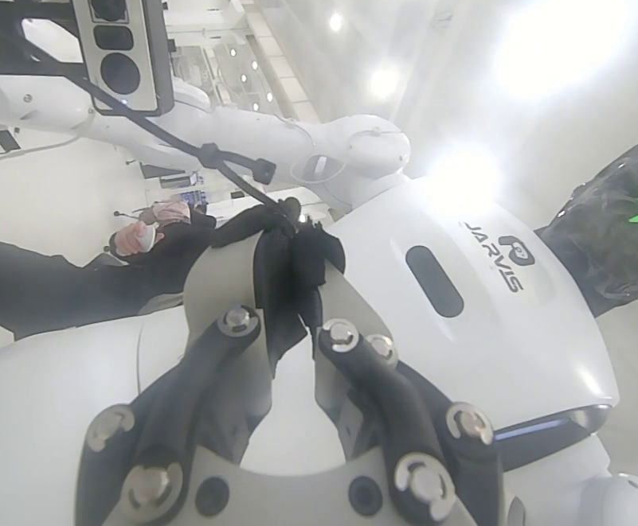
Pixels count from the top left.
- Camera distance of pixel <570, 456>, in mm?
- I'd estimate 331 mm.
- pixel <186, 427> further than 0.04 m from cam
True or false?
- true
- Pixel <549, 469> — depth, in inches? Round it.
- Roughly 13 in from the viewpoint.
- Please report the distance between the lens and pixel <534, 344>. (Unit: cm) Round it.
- Pixel <534, 344> sits about 29 cm away.
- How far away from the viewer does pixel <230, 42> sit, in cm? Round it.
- 596 cm.
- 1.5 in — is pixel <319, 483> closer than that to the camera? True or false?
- false
